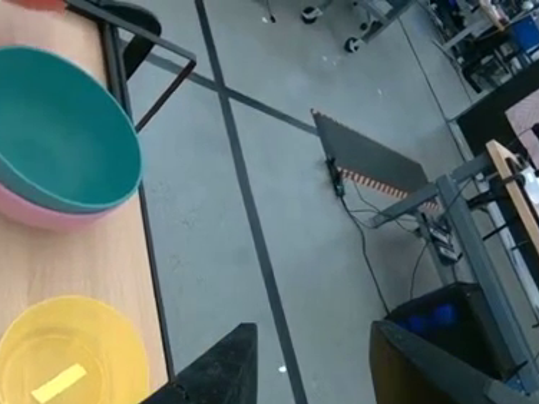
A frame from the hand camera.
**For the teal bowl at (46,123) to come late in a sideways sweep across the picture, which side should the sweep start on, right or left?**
Right.

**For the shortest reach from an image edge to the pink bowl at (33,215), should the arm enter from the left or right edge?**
Left.

